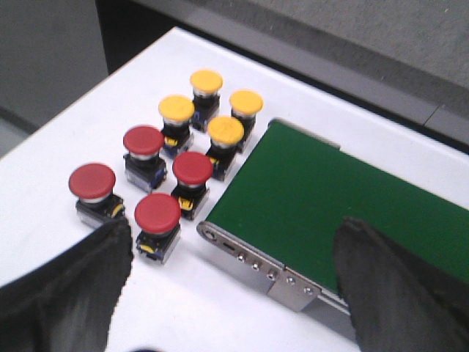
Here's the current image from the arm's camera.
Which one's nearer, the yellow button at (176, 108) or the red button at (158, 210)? red button
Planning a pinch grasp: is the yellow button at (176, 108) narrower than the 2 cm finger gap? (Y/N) N.
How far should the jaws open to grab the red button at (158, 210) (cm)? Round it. 4
